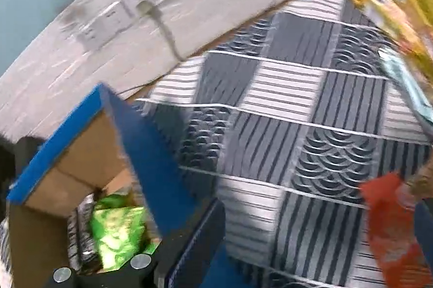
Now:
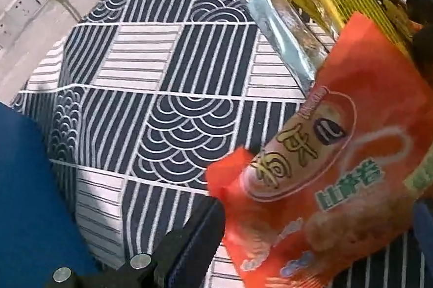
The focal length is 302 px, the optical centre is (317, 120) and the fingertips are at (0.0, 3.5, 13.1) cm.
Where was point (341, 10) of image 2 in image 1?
out of view
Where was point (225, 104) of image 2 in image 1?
[366, 139]
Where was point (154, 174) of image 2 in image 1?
[310, 188]
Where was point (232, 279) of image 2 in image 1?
[372, 270]
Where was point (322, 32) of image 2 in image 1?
out of view
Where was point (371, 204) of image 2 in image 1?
out of view
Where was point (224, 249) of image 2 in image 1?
[368, 247]
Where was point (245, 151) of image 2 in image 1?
[395, 175]
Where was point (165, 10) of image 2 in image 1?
[304, 54]
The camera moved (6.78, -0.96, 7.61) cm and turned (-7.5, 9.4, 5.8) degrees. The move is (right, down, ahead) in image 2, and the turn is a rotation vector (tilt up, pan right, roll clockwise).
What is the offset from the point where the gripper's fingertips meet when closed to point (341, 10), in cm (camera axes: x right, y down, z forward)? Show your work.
In image 1: out of view, so can't triangulate
Depth by eye ≈ 17.4 cm
Right of the camera ≈ 1.4 cm
Down from the camera ≈ -6.7 cm
Offset = (right, down, depth) − fingertips = (1.4, -6.7, 17.4) − (0.0, 3.5, 13.1) = (1.4, -10.2, 4.3) cm
Between the fingers? no
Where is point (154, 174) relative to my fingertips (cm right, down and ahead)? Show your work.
In image 1: (310, 188)
Lens distortion: too large to triangulate
Depth by eye ≈ 18.6 cm
Right of the camera ≈ -11.4 cm
Down from the camera ≈ 3.8 cm
Offset = (right, down, depth) − fingertips = (-11.4, 3.8, 18.6) − (0.0, 3.5, 13.1) = (-11.4, 0.3, 5.5) cm
Between the fingers? no
